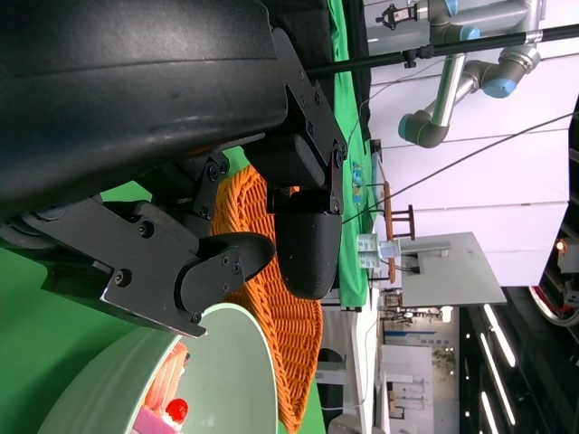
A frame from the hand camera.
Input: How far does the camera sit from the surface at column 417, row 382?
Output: The surface at column 417, row 382 sits about 552 cm away.
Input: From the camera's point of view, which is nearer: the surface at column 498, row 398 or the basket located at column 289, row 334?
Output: The basket located at column 289, row 334 is closest.
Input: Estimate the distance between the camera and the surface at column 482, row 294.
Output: 125 cm.
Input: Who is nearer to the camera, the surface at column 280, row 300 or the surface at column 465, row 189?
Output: Should be the surface at column 280, row 300.
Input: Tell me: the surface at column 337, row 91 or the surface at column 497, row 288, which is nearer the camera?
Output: I'd say the surface at column 337, row 91.
